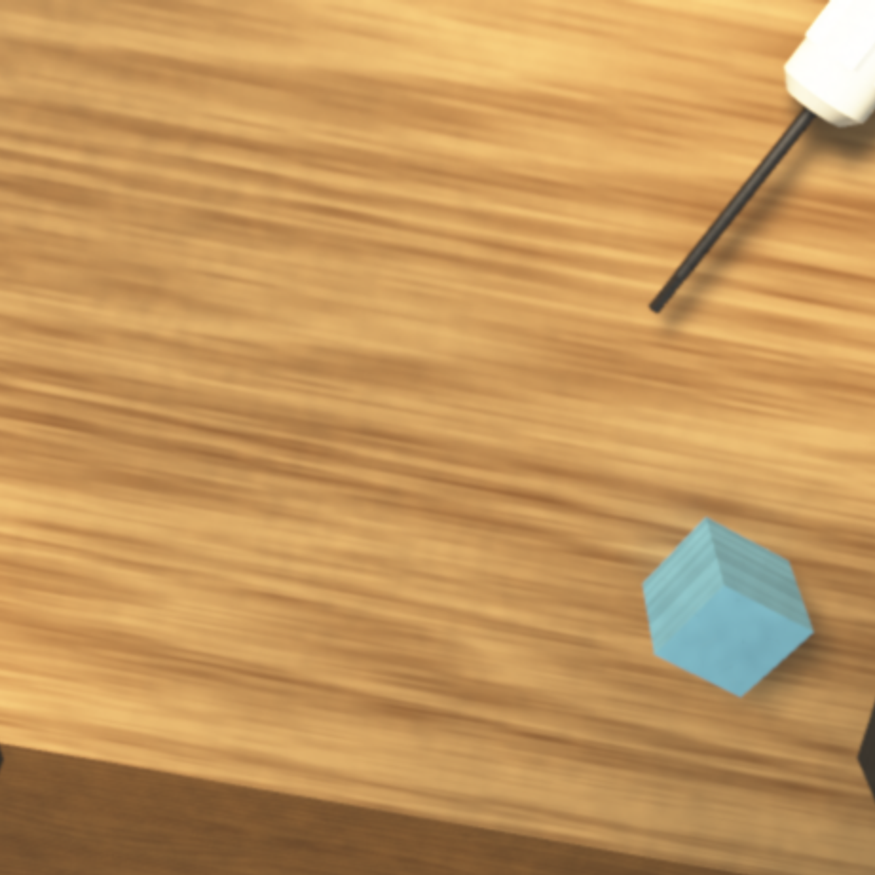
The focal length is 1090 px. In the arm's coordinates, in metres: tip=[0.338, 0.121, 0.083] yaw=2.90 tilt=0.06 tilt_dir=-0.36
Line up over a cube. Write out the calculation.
Cube: at (724, 608)
Spot straight below the gripper: (459, 217)
Offset right in the image ≈ 0.069 m
Offset up in the image ≈ -0.090 m
Image right, in the arm's axes = (cos(yaw), sin(yaw)) = (cos(2.90), sin(2.90)) = (-0.971, 0.239)
Image up, in the arm's axes = (-sin(yaw), cos(yaw)) = (-0.239, -0.971)
Move = offset right × image right + offset up × image up = 0.069 × (-0.971, 0.239) + (-0.090) × (-0.239, -0.971) = (-0.045, 0.104) m
Goal = tip + move = (0.338, 0.121) + (-0.045, 0.104) = (0.293, 0.225) m
Length of the move = √((-0.045)² + 0.104²) = 0.113 m
Lined up before the move (within 0.02 m)? 0.113 ≥ 0.02, so no
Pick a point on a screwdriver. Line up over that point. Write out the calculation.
Screwdriver: at (834, 86)
Spot straight below the gripper: (459, 217)
Offset right in the image ≈ 0.072 m
Offset up in the image ≈ 0.035 m
Image right, in the arm's axes = (cos(yaw), sin(yaw)) = (cos(2.90), sin(2.90)) = (-0.971, 0.239)
Image up, in the arm's axes = (-sin(yaw), cos(yaw)) = (-0.239, -0.971)
Move = offset right × image right + offset up × image up = 0.072 × (-0.971, 0.239) + 0.035 × (-0.239, -0.971) = (-0.078, -0.017) m
Goal = tip + move = (0.338, 0.121) + (-0.078, -0.017) = (0.260, 0.104) m
Length of the move = √((-0.078)² + (-0.017)²) = 0.080 m
Lined up before the move (within 0.02 m)? 0.080 ≥ 0.02, so no
